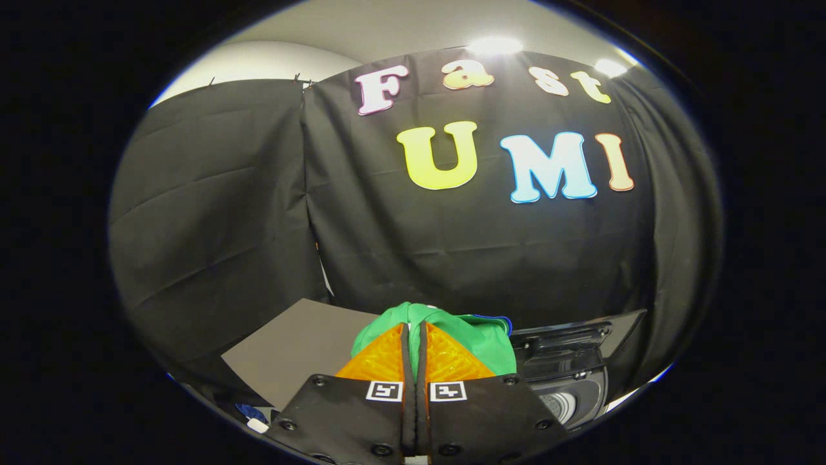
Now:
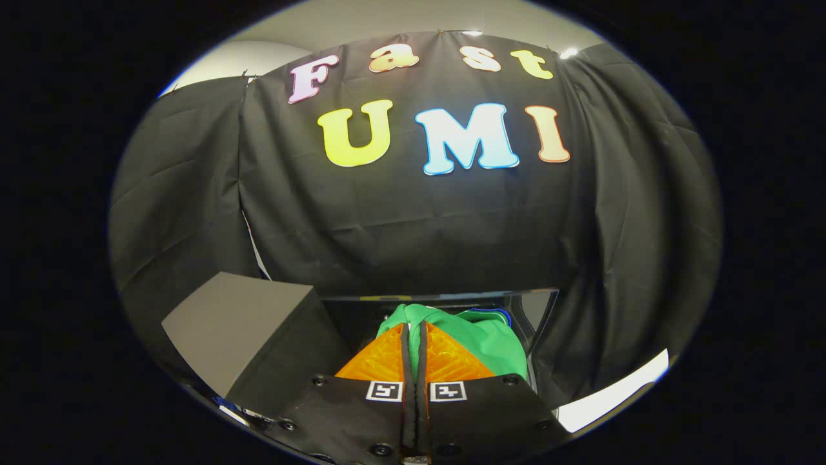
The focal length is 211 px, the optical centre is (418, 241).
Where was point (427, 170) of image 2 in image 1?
[514, 198]
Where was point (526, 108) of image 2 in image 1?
[597, 136]
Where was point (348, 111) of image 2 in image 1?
[431, 130]
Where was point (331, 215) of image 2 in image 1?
[413, 238]
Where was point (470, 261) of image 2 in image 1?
[547, 287]
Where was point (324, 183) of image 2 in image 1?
[405, 205]
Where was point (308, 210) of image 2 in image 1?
[387, 231]
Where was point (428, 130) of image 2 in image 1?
[514, 157]
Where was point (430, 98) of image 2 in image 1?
[512, 123]
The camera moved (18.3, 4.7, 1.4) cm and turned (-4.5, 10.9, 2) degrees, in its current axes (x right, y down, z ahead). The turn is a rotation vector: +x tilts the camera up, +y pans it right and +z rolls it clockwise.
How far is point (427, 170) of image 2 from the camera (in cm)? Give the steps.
Match in image 1: (514, 198)
Lens distortion: too large to triangulate
Estimated depth ≈ 74.8 cm
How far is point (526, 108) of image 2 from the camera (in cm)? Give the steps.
Match in image 1: (597, 136)
Lens distortion: too large to triangulate
Estimated depth ≈ 60.6 cm
